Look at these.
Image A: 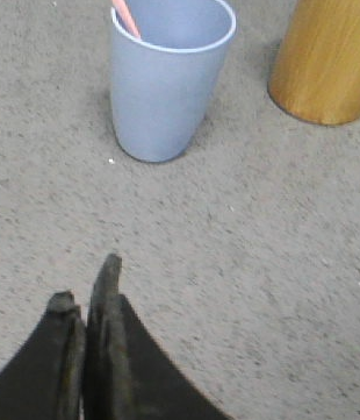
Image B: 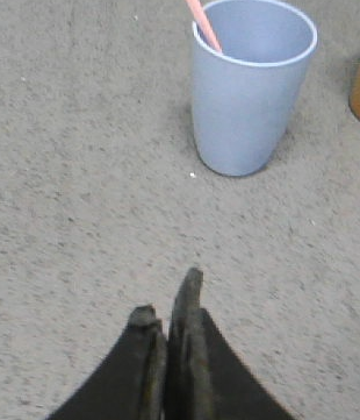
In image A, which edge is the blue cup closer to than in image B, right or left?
left
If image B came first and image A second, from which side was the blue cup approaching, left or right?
right
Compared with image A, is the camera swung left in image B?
yes
